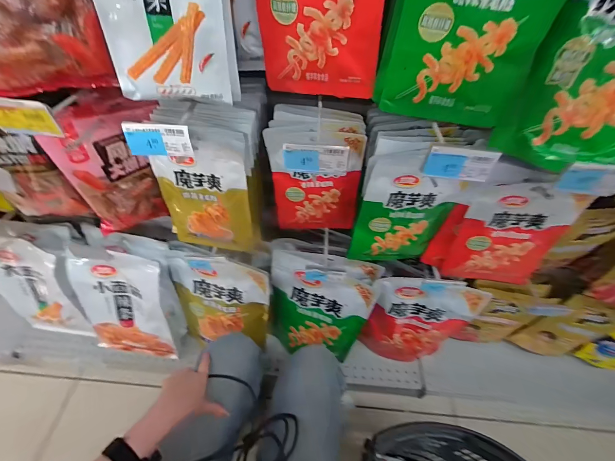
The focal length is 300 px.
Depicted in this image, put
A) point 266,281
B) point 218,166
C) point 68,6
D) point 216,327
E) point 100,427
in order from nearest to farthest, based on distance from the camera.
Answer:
point 68,6, point 218,166, point 266,281, point 216,327, point 100,427

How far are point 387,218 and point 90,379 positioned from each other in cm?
105.8

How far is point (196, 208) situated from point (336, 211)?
28.1 centimetres

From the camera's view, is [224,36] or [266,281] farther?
[266,281]

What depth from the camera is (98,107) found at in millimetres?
513

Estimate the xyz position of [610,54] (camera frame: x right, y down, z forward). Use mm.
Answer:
(337, -195, 330)

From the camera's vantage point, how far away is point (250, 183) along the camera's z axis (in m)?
0.529

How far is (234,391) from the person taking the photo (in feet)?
1.755

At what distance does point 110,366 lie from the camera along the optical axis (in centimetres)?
95.4

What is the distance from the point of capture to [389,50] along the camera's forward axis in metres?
0.397

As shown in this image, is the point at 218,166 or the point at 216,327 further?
the point at 216,327

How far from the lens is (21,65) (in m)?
0.356

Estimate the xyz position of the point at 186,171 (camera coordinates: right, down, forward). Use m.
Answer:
(-0.206, -0.100, 0.504)

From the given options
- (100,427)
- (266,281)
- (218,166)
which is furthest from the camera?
(100,427)

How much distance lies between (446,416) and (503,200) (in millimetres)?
713

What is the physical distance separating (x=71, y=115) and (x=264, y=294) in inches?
19.43

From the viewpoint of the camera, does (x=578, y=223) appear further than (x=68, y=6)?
Yes

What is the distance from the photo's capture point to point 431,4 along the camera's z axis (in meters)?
0.348

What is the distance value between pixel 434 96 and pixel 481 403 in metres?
1.042

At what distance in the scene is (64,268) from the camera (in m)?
0.694

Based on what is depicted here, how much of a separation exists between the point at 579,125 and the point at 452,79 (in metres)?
0.161

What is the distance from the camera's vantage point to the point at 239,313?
2.476ft

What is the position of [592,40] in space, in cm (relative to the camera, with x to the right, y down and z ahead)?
(32.1, -21.4, 33.4)
